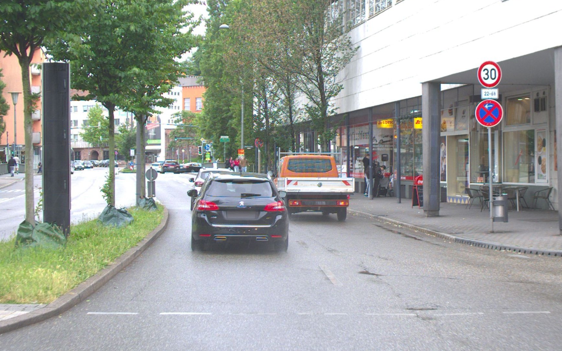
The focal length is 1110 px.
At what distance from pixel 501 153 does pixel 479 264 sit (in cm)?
2341

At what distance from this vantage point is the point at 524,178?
36.4 meters

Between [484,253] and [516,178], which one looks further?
[516,178]

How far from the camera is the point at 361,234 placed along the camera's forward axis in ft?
89.1

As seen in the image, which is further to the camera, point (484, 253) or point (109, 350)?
point (484, 253)

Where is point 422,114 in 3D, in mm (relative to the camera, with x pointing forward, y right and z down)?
(38848, 4949, -2119)

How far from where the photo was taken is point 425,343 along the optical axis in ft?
32.1

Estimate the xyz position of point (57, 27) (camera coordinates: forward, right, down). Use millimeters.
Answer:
(16826, -3390, -2237)

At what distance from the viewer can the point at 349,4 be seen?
167 ft

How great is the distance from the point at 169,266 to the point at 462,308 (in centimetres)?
631

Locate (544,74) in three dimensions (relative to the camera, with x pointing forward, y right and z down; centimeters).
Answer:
(2827, 671, -256)

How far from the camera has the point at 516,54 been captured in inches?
994

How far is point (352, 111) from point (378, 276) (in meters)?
33.6

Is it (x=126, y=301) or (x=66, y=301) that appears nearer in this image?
(x=66, y=301)

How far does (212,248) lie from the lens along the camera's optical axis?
19.7 meters

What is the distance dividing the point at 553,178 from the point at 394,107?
10537mm

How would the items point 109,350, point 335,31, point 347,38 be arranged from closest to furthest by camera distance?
point 109,350, point 335,31, point 347,38

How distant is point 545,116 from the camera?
112 ft

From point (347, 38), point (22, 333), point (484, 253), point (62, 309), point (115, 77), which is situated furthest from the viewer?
point (347, 38)

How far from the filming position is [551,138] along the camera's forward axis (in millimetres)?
33484

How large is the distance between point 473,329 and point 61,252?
7.35 m

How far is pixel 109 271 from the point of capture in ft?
49.6

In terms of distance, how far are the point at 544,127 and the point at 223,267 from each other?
18.7m
